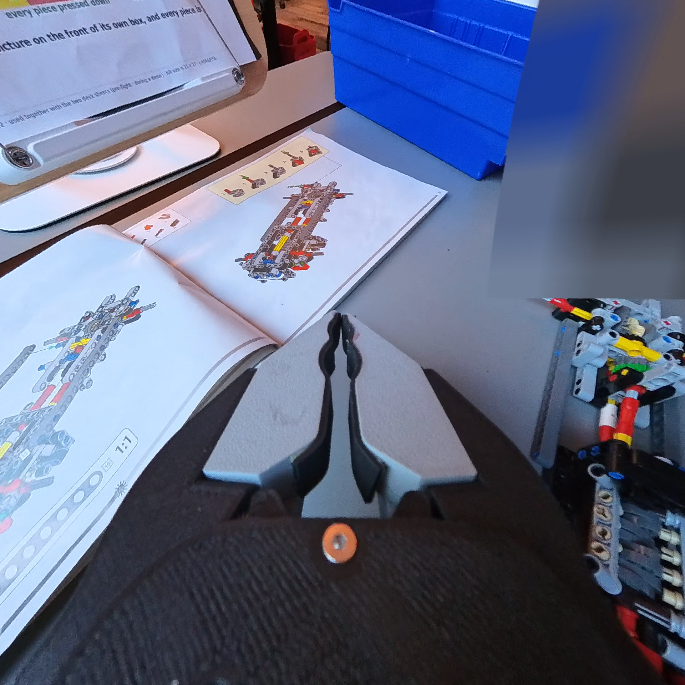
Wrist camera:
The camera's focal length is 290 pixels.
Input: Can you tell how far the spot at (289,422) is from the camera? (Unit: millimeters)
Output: About 77 millimeters.
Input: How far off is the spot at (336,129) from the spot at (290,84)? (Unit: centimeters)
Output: Estimated: 16.6 centimeters.
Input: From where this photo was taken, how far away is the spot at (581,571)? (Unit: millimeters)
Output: 50 millimeters.
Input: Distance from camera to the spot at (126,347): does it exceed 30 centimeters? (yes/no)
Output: No
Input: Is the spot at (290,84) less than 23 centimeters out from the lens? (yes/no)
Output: No
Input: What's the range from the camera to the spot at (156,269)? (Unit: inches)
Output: It's roughly 7.9 inches from the lens.
